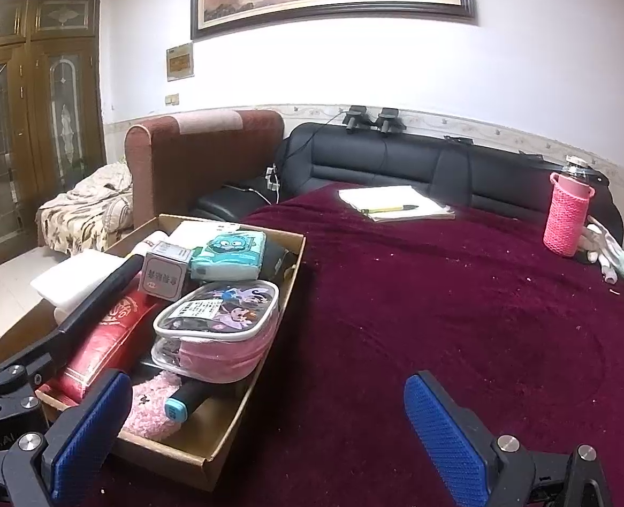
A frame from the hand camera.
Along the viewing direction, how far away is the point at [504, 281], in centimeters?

The depth is 39.5 centimeters.

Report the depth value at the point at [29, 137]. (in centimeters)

It's 197.1 centimeters away.

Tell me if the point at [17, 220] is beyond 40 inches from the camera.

Yes

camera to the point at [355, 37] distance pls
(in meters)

The point at [355, 37] sits about 1.569 meters away.

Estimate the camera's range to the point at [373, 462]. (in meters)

About 0.172 meters.

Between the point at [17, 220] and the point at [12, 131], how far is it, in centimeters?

Roughly 82.1 centimeters in a straight line.

